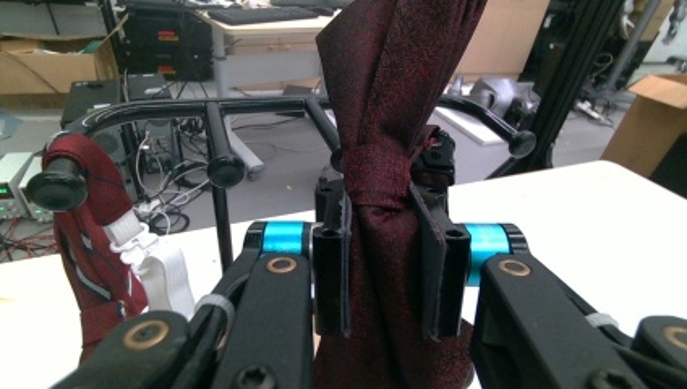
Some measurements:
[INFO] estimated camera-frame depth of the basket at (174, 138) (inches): No basket in this image.
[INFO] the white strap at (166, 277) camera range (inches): 5.3
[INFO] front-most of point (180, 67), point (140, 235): point (140, 235)
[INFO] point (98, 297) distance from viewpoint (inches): 5.8
